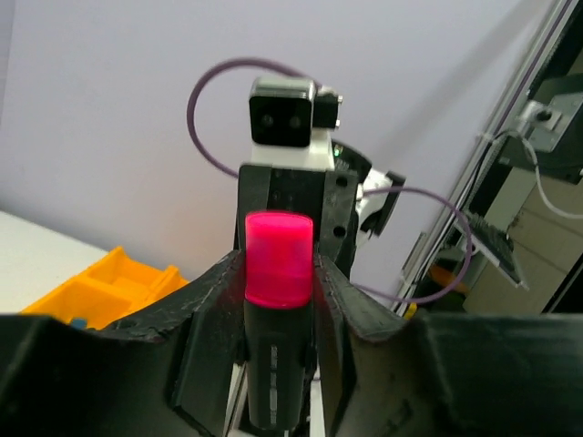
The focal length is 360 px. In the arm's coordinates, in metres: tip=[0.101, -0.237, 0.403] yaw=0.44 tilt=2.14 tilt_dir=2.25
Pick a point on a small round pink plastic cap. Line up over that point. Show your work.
Small round pink plastic cap: at (280, 237)
Spot straight below the gripper: (246, 340)
Error right in the image ≈ -0.003 m
Error up in the image ≈ -0.014 m (measured in the arm's xy plane; from this camera angle, the point appears above the landing spot)
Image right, in the arm's axes = (cos(yaw), sin(yaw)) = (cos(0.44), sin(0.44)) = (0.905, 0.426)
Image up, in the arm's axes = (-sin(yaw), cos(yaw)) = (-0.426, 0.905)
Move = error right * image right + error up * image up = -0.003 * (0.905, 0.426) + (-0.014) * (-0.426, 0.905) = (0.003, -0.014) m
New position = tip + move = (0.101, -0.237) + (0.003, -0.014) = (0.104, -0.251) m
Length of the move = sqrt(0.003^2 + (-0.014)^2) = 0.014 m
Already lined up (within 0.02 m)? 0.014 < 0.02, so yes
